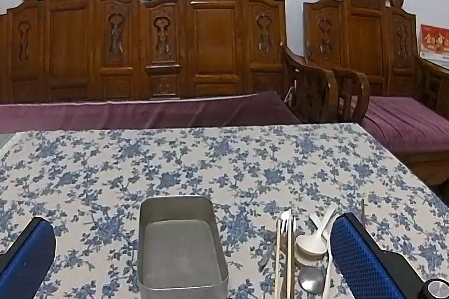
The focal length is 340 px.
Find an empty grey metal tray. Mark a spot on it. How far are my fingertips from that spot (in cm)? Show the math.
Where the fingertips would meet: at (192, 211), depth ~ 13.1 cm
Empty grey metal tray: at (182, 261), depth ~ 50.2 cm
Ahead = object depth - fingertip depth = 50.2 - 13.1 = 37.1 cm
Right of the fingertips ~ -1.5 cm
Down from the fingertips ~ 18.2 cm
Total distance = sqrt(ahead**2 + right**2 + down**2) = sqrt(37.1**2 + (-1.5)**2 + 18.2**2) = 41.4 cm
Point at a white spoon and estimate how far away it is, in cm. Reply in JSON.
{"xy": [313, 242], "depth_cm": 51.1}
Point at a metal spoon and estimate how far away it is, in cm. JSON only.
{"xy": [313, 281], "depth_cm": 44.8}
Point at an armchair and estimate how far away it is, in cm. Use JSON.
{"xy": [404, 123], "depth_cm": 120.1}
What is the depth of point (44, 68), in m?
1.561
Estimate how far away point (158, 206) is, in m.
0.582
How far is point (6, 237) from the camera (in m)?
0.531
